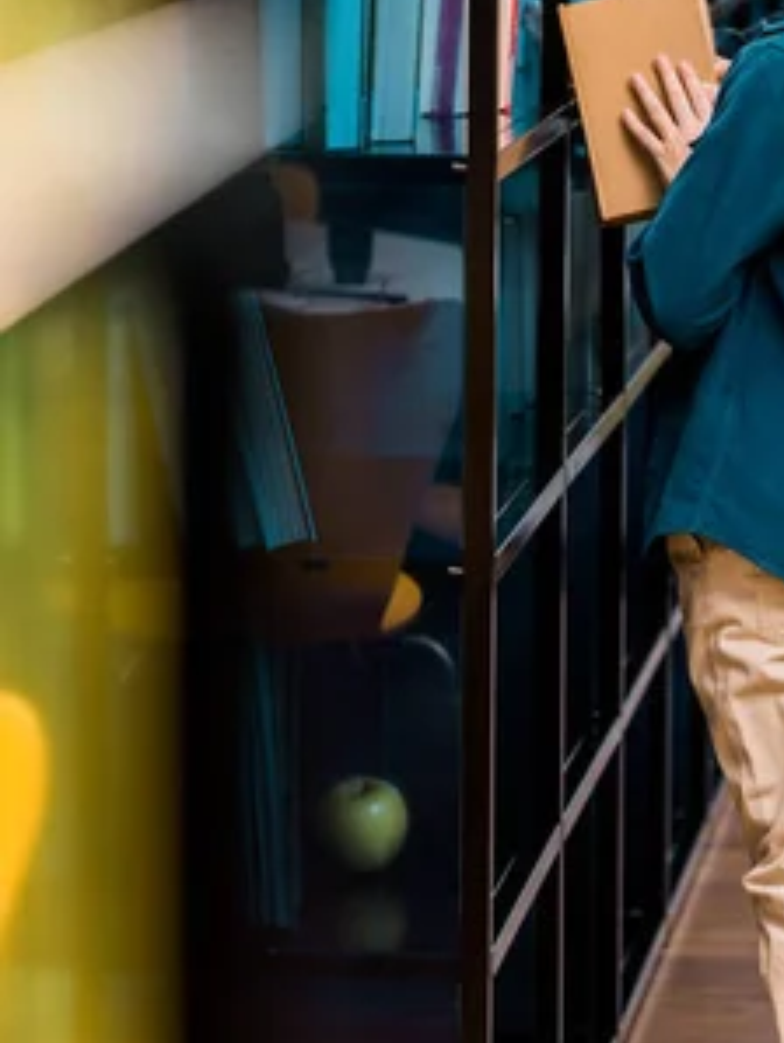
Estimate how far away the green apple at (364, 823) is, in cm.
430.8
